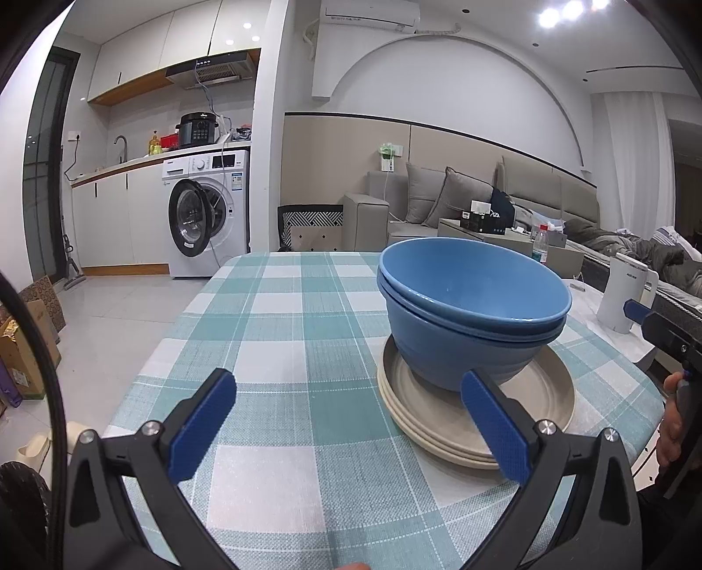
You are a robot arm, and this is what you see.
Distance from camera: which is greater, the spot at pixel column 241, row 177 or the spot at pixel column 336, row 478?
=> I'd go with the spot at pixel column 241, row 177.
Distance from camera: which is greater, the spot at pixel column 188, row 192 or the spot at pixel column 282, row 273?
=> I'd go with the spot at pixel column 188, row 192.
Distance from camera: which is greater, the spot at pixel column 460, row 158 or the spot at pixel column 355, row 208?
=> I'd go with the spot at pixel column 460, row 158.
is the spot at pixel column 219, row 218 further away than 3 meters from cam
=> no
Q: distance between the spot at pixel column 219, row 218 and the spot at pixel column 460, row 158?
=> My estimate is 2.01 meters.
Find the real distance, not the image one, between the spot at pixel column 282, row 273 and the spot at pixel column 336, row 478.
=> About 0.43 meters, straight-line.
